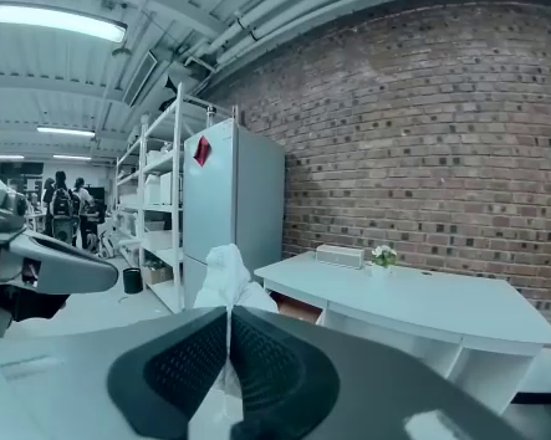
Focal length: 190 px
Pixel (x=315, y=162) — depth?

Close to 1.29 m.

Please give distance of pixel (x=148, y=211) from pixel (x=306, y=220).

It's about 1.82 m.

What's the distance to pixel (x=187, y=165) from the camera position?

About 1.13 m from the camera.

Which has more distance from the camera: pixel (x=148, y=211) or pixel (x=301, y=165)?

It would be pixel (x=148, y=211).

Can you tell me whether pixel (x=306, y=220) or pixel (x=134, y=265) is closer to the camera?

That would be pixel (x=306, y=220).

